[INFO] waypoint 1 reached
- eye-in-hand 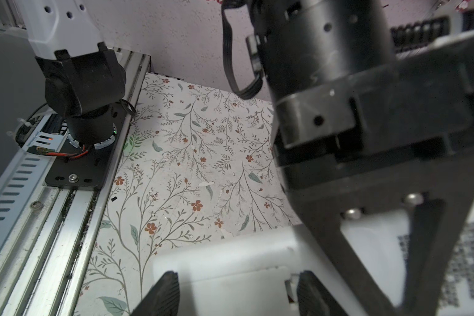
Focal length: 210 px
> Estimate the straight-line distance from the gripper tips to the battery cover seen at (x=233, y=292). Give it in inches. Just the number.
0.3
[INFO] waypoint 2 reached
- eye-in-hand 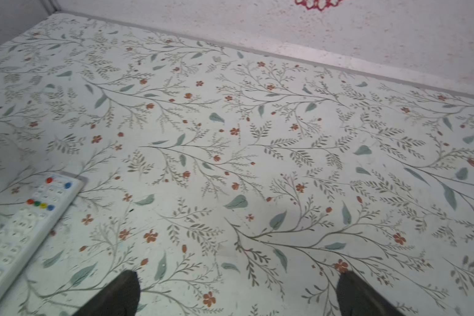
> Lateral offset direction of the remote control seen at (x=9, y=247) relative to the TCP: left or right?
left
